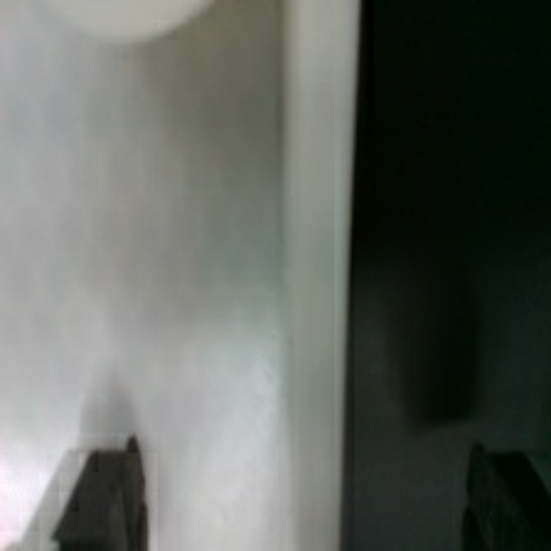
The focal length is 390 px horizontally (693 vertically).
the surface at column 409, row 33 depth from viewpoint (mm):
74
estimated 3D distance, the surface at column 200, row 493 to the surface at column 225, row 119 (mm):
48
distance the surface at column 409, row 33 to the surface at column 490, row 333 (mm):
43
